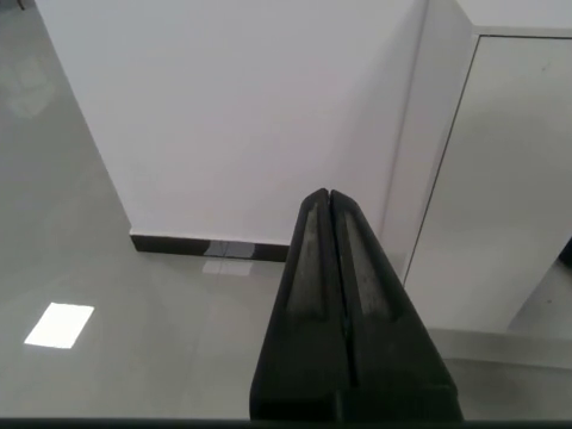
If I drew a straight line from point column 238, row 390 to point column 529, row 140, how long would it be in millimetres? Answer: 753 mm
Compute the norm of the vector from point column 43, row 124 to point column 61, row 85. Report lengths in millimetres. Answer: 266 mm
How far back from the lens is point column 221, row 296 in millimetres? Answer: 1021 mm
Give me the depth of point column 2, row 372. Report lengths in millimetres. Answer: 945 mm
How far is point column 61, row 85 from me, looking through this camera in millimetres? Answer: 1668 mm
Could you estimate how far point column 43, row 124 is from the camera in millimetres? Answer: 1500 mm
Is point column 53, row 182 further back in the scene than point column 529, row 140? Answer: yes
